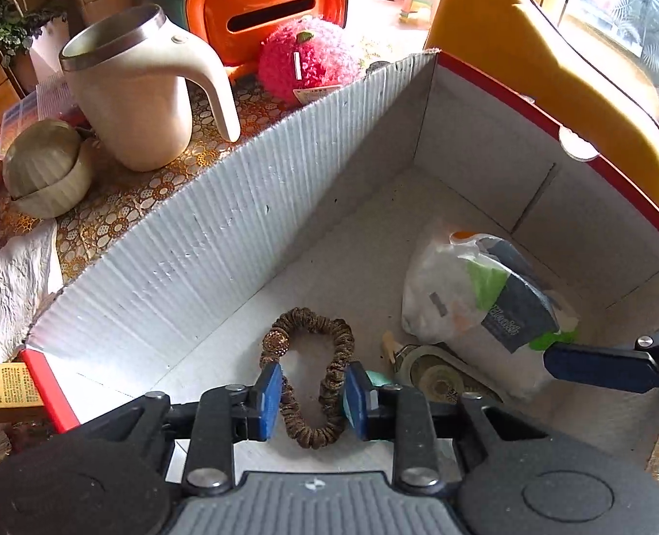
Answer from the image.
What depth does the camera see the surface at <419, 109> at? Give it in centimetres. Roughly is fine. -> 24cm or so.
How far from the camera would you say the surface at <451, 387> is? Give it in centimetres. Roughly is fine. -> Looks like 19cm.
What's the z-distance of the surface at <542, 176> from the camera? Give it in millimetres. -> I'd estimate 202mm.
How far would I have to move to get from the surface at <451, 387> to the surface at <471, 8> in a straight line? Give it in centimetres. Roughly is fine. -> About 74cm.
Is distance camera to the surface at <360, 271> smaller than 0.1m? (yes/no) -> no
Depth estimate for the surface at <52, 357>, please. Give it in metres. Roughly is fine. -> 0.12m.
